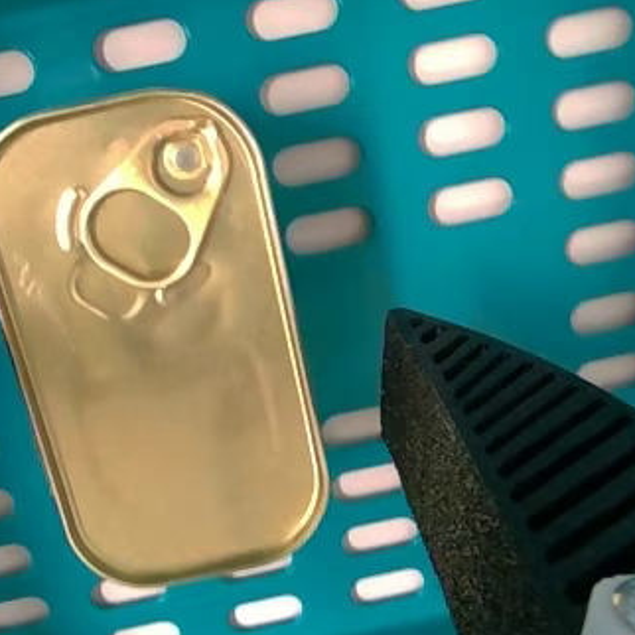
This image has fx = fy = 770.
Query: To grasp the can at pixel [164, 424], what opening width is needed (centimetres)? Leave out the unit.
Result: 5.7
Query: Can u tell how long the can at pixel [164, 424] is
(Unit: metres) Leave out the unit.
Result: 0.101
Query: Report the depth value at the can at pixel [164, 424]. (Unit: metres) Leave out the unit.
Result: 0.159
